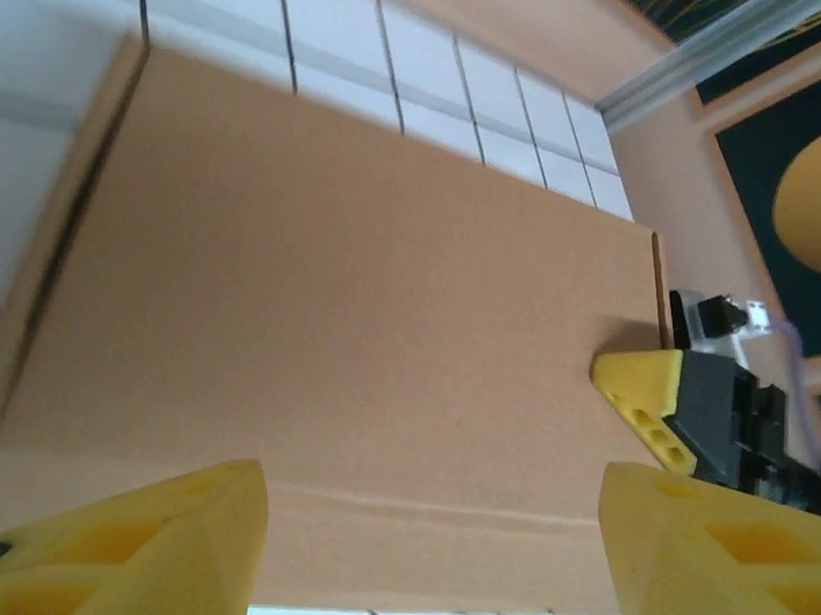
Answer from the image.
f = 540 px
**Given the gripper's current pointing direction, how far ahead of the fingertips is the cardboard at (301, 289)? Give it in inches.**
Still 4.4 inches.

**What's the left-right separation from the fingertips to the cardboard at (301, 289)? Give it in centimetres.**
4.8 centimetres to the left, more or less.

